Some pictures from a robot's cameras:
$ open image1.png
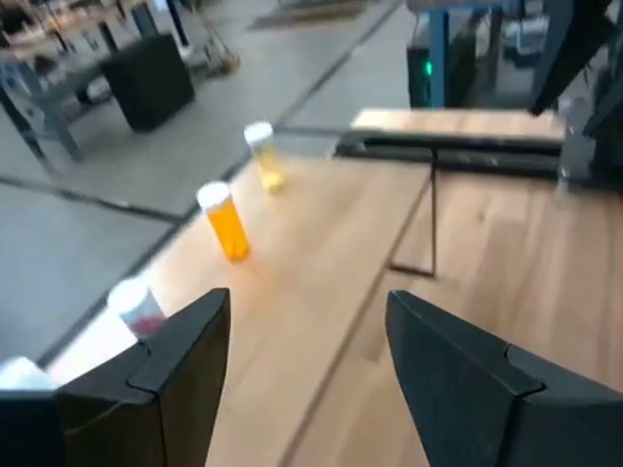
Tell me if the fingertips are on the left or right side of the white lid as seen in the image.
right

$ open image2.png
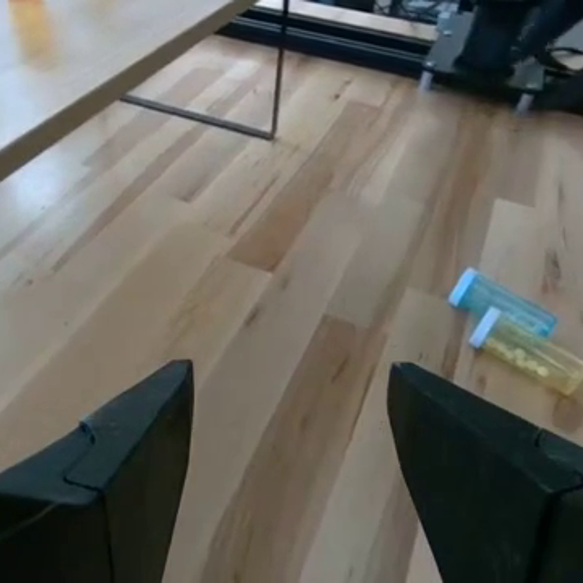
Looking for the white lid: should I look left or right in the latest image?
right

